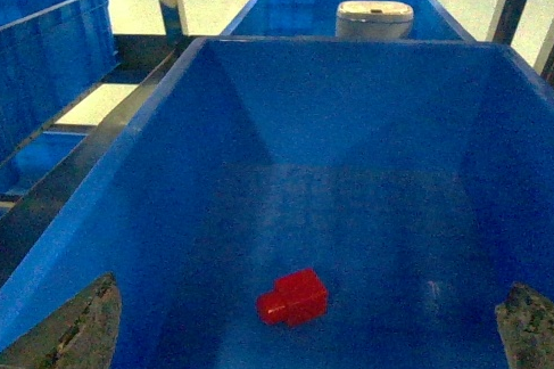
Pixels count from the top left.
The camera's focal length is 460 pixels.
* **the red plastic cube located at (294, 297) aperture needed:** 4 centimetres
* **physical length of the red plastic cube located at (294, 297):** 6 centimetres
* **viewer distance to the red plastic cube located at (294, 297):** 39 centimetres
